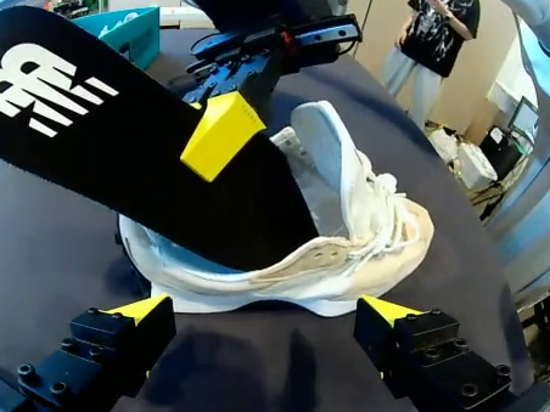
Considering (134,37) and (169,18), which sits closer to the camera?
(134,37)

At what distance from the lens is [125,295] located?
193mm

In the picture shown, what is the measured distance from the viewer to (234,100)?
0.349 feet

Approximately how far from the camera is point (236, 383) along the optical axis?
0.17 m

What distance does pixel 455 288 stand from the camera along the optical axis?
0.26 metres

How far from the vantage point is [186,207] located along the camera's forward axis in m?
0.12

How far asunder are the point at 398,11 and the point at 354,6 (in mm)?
396

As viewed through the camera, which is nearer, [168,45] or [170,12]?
[168,45]

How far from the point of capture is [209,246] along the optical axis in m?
0.13

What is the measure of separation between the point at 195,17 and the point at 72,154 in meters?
1.92

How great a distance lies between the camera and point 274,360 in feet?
0.61

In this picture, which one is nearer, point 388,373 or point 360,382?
point 388,373

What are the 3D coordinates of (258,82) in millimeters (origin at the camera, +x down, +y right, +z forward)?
(-61, -8, 116)

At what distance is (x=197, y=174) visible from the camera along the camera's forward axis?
115mm

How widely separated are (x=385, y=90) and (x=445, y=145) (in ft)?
5.77

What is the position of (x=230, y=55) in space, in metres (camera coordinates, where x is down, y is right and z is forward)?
(-0.098, -0.028, 0.144)

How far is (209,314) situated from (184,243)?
0.11 meters
